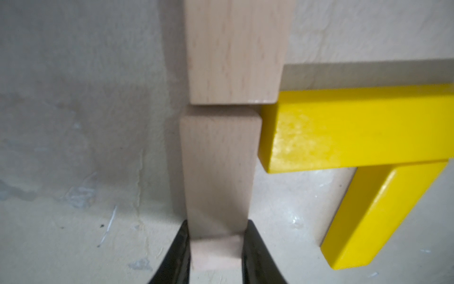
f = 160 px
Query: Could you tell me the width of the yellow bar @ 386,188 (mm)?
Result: 34 millimeters.
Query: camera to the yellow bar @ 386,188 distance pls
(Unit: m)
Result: 0.076 meters.
